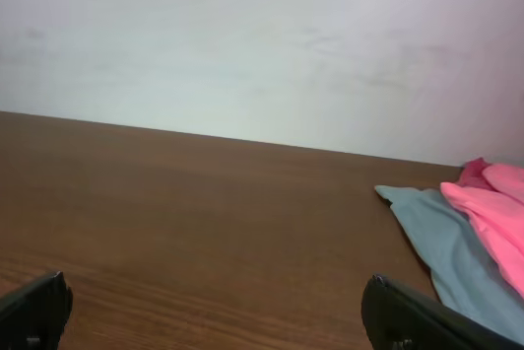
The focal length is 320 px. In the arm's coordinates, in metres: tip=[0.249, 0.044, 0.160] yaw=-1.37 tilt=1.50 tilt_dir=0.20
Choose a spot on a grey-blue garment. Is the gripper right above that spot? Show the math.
Grey-blue garment: pixel (476, 292)
Where the gripper would land: below the image
Error right in the image ≈ 0.257 m
Error up in the image ≈ 0.150 m
Image right, in the arm's axes = (cos(yaw), sin(yaw)) = (cos(-1.37), sin(-1.37)) = (0.199, -0.980)
Image up, in the arm's axes = (-sin(yaw), cos(yaw)) = (0.980, 0.199)
Move = error right · image right + error up · image up = 0.257 · (0.199, -0.980) + 0.150 · (0.980, 0.199) = (0.198, -0.222) m
Target = tip + move = (0.249, 0.044) + (0.198, -0.222) = (0.447, -0.178) m
Length of the move = √(0.198² + (-0.222)²) = 0.297 m
Lined up (within 0.02 m)? 0.297 ≥ 0.02, so no
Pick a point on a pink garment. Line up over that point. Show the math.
Pink garment: pixel (499, 210)
Where the gripper would land: below the image
Error right in the image ≈ 0.345 m
Error up in the image ≈ 0.250 m
Image right, in the arm's axes = (cos(yaw), sin(yaw)) = (cos(-1.37), sin(-1.37)) = (0.199, -0.980)
Image up, in the arm's axes = (-sin(yaw), cos(yaw)) = (0.980, 0.199)
Move = error right · image right + error up · image up = 0.345 · (0.199, -0.980) + 0.250 · (0.980, 0.199) = (0.314, -0.288) m
Target = tip + move = (0.249, 0.044) + (0.314, -0.288) = (0.563, -0.244) m
Length of the move = √(0.314² + (-0.288)²) = 0.426 m
Lined up already (within 0.02 m)? 0.426 ≥ 0.02, so no
